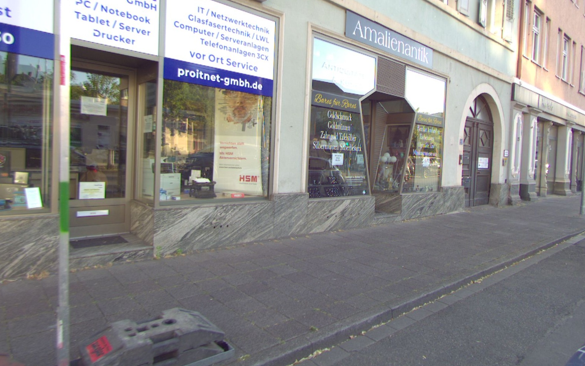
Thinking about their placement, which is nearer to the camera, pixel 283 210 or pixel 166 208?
pixel 166 208

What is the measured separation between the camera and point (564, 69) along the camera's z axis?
15306mm

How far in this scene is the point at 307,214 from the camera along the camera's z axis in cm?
620

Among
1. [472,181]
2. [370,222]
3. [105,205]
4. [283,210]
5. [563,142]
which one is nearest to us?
[105,205]

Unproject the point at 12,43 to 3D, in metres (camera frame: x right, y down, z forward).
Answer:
(-2.70, -1.30, 3.52)

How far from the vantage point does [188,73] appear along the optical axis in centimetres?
469

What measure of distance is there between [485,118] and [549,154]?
20.2ft

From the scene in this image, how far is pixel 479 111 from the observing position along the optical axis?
1210cm

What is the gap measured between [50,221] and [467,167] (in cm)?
1012

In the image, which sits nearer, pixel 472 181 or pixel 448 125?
pixel 448 125

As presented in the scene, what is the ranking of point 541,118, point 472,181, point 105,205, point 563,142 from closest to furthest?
point 105,205, point 472,181, point 541,118, point 563,142

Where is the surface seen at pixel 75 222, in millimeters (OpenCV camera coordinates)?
(-2751, 473, 4719)

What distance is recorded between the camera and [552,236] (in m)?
6.76

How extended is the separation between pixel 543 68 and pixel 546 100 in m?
1.12

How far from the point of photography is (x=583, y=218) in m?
9.57

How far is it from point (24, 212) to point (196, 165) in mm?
2837

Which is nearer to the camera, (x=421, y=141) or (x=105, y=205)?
(x=105, y=205)

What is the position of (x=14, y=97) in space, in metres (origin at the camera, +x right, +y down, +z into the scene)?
(-9.93, -2.93, 13.12)

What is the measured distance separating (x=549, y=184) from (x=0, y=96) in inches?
882

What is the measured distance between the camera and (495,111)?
11487 mm

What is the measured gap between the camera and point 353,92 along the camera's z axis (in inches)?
292

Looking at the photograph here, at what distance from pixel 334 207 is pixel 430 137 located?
3781 mm

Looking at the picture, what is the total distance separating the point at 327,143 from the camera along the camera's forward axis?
6446 millimetres
